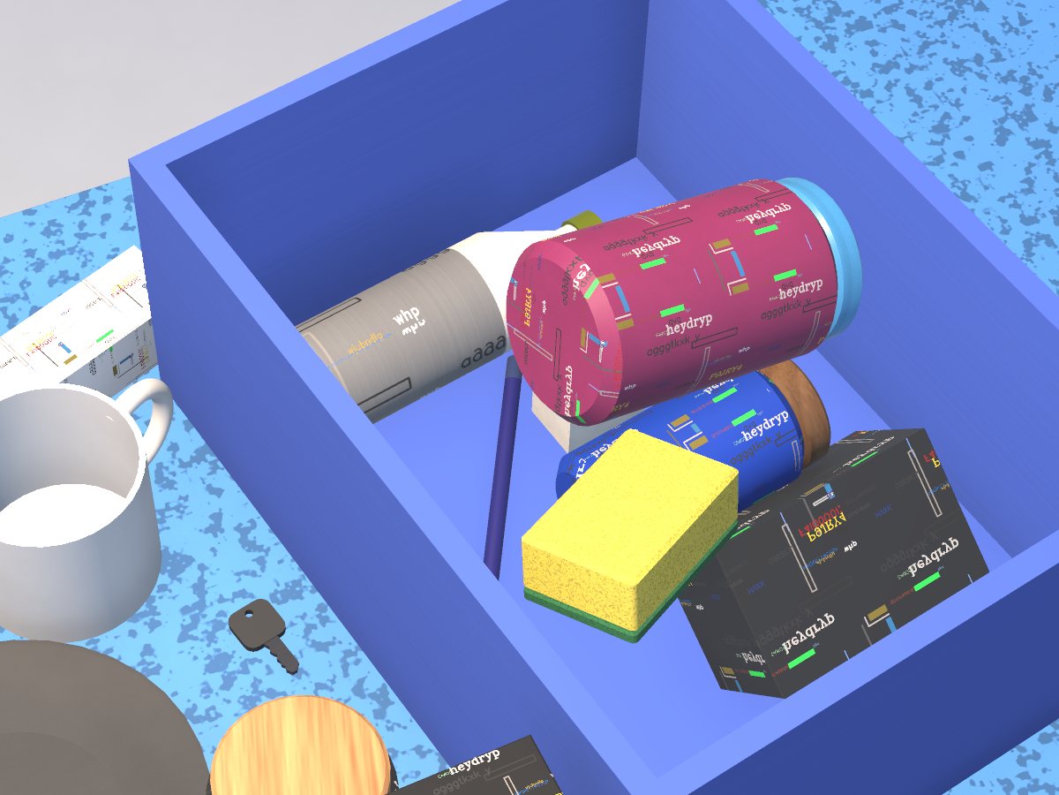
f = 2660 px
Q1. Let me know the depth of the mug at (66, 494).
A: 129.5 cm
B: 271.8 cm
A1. A

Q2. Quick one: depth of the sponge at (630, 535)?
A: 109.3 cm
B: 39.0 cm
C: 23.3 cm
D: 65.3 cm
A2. A

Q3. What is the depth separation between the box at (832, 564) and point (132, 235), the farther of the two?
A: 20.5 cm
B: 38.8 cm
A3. A

